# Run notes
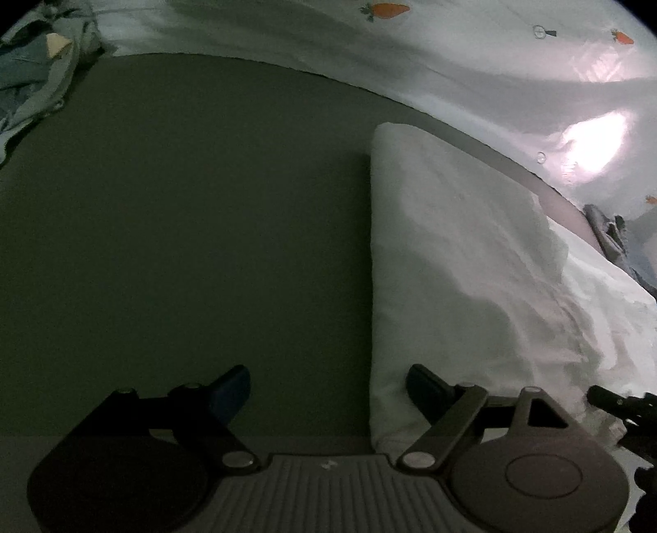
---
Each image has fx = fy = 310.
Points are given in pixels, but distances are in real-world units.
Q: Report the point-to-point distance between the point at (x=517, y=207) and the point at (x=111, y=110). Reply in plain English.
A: Straight-line distance, the point at (x=517, y=207) to the point at (x=111, y=110): 46.3 cm.
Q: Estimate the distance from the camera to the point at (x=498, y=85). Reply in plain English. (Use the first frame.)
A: From where the picture was taken, the point at (x=498, y=85) is about 35.7 cm away.
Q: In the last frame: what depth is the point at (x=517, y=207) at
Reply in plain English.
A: The camera sees the point at (x=517, y=207) at a depth of 28.4 cm.
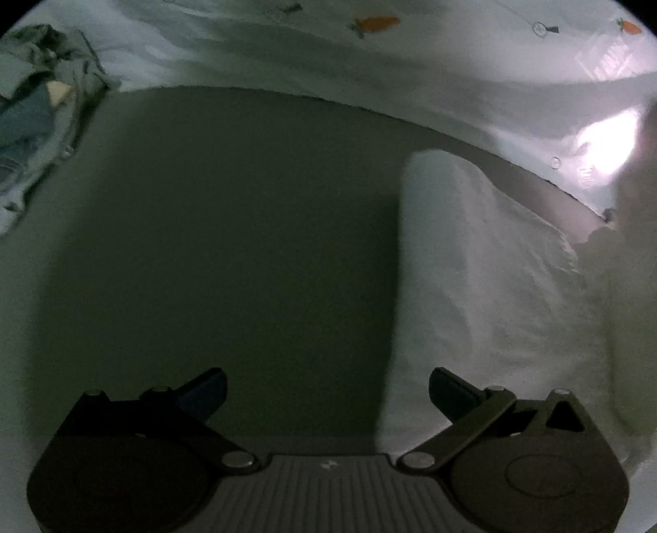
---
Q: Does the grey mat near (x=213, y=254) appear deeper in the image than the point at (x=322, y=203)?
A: No.
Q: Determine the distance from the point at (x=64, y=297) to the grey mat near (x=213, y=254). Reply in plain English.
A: The segment joining the point at (x=64, y=297) and the grey mat near (x=213, y=254) has a length of 15.9 cm.
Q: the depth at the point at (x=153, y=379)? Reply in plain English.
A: The camera sees the point at (x=153, y=379) at a depth of 19.7 cm.
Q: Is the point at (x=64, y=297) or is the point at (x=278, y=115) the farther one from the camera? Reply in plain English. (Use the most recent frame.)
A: Given the point at (x=64, y=297) and the point at (x=278, y=115), the farther one from the lens is the point at (x=278, y=115).
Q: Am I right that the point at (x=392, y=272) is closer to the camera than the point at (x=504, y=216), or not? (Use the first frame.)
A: Yes.
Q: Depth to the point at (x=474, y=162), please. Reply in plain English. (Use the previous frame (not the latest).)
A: From the lens, the point at (x=474, y=162) is about 28.4 cm away.
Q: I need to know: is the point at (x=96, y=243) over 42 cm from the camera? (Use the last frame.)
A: No.
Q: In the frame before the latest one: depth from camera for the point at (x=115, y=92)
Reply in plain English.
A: The picture puts the point at (x=115, y=92) at a depth of 23.9 cm.
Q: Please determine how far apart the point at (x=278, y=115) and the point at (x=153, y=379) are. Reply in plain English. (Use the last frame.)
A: Going straight from the point at (x=278, y=115) to the point at (x=153, y=379) covers 38.3 cm.
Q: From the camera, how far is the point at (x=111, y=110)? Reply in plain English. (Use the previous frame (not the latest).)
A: The camera is separated from the point at (x=111, y=110) by 22.3 cm.
